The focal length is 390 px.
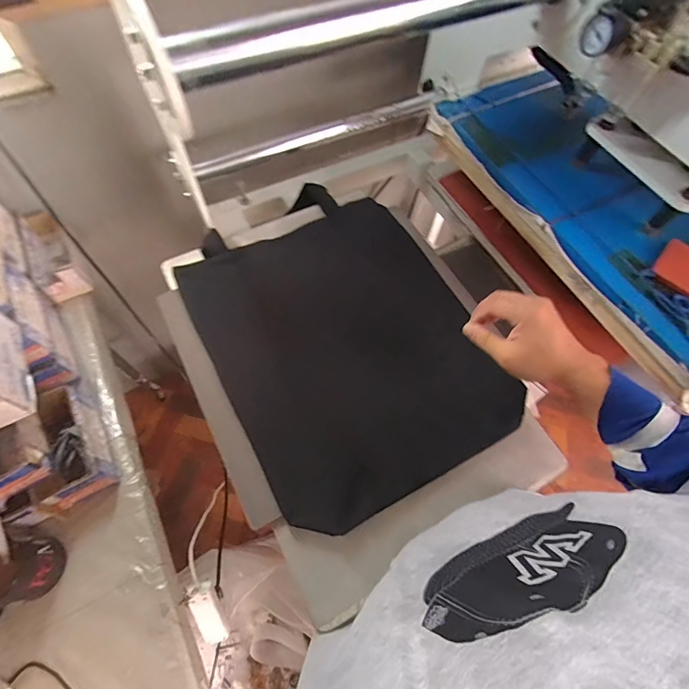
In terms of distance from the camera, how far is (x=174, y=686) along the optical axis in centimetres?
51.0

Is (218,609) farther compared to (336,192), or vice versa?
(336,192)

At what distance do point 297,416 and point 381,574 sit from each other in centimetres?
22.5

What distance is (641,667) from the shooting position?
158 millimetres

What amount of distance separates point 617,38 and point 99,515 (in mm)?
935

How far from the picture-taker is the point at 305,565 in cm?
46.8

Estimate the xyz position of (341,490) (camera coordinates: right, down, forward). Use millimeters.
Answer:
(-4, 192, 506)

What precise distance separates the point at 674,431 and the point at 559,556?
0.685ft

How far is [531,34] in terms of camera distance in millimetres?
611

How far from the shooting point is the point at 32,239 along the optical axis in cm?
72.9

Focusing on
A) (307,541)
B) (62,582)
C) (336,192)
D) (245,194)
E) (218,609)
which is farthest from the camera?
(336,192)

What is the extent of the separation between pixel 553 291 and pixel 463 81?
18.92 inches

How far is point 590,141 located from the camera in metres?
0.572

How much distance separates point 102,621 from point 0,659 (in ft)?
0.434

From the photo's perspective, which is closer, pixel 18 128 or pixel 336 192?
pixel 18 128

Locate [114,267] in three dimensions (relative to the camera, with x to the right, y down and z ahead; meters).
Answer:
(-0.580, -0.195, 0.973)

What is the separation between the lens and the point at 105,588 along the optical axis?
0.556 metres

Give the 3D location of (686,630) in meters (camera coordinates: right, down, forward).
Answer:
(0.147, 0.123, 0.165)

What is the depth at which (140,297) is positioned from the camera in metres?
1.051

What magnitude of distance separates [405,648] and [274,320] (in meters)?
0.454

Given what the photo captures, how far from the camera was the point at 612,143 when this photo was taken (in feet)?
1.817

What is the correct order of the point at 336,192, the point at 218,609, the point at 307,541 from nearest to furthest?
the point at 307,541, the point at 218,609, the point at 336,192

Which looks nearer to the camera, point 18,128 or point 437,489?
point 437,489
